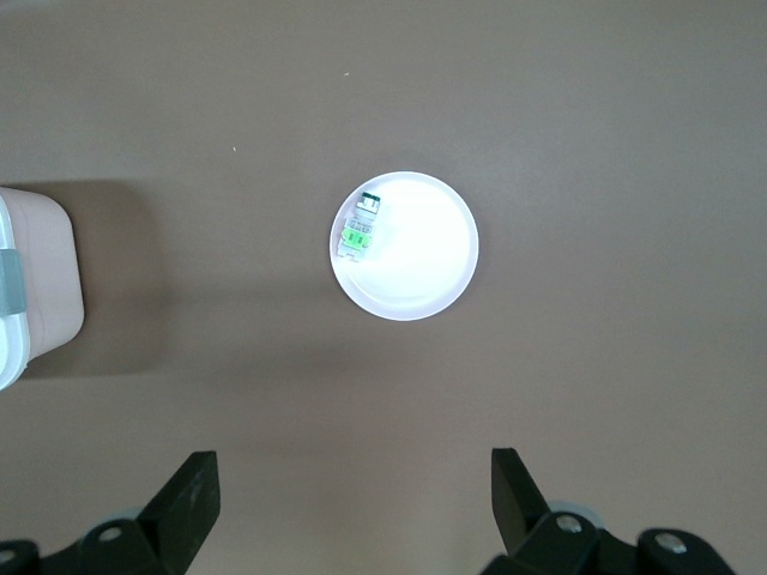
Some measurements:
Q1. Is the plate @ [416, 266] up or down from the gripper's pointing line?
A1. up

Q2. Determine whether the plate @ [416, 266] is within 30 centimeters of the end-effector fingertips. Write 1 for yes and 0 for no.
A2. 0

